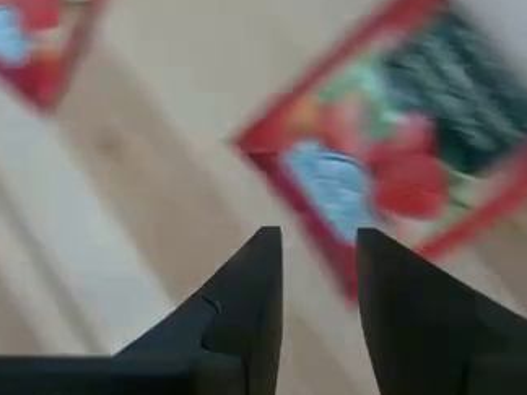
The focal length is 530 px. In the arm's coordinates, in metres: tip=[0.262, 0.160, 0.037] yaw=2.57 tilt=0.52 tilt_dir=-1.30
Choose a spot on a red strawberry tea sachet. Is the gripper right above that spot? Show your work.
Red strawberry tea sachet: pixel (409, 142)
Where the gripper would land: (374, 214)
Offset right in the picture ≈ 0.010 m
Offset up in the picture ≈ 0.022 m
Picture right, in the arm's axes = (cos(yaw), sin(yaw)) = (cos(2.57), sin(2.57)) = (-0.841, 0.541)
Picture up, in the arm's axes = (-sin(yaw), cos(yaw)) = (-0.541, -0.841)
Move = offset right × picture right + offset up × picture up = 0.010 × (-0.841, 0.541) + 0.022 × (-0.541, -0.841) = (-0.020, -0.013) m
Goal = tip + move = (0.262, 0.160) + (-0.020, -0.013) = (0.242, 0.147) m
Distance to move = √((-0.020)² + (-0.013)²) = 0.024 m
Lined up (within 0.02 m)? 0.024 ≥ 0.02, so no
